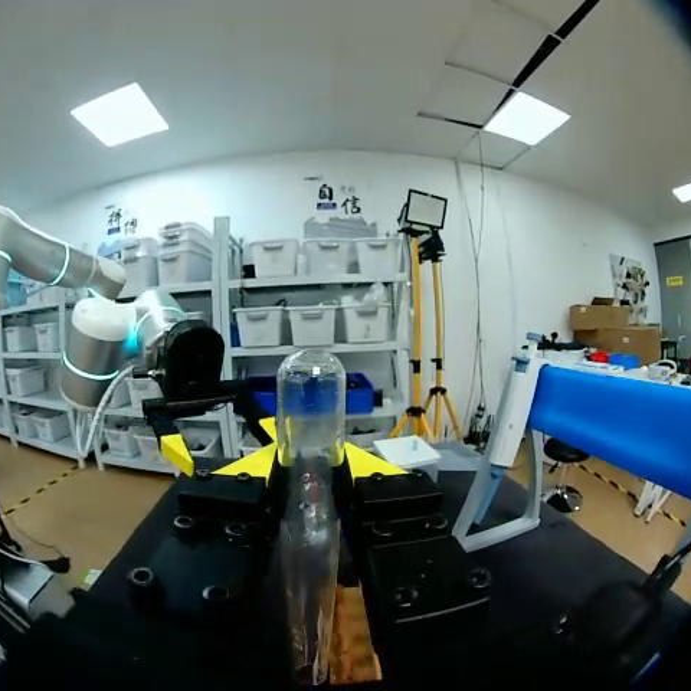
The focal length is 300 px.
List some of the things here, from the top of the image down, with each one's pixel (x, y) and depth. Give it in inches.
white storage bin: [326, 256], 72.3 in
white storage bin: [271, 258], 70.7 in
white storage bin: [379, 258], 71.5 in
white storage bin: [186, 261], 70.7 in
white storage bin: [364, 323], 69.5 in
white storage bin: [262, 326], 69.6 in
white storage bin: [310, 326], 68.6 in
white storage bin: [140, 389], 71.8 in
yellow tripod: [425, 421], 66.9 in
white storage bin: [120, 441], 73.1 in

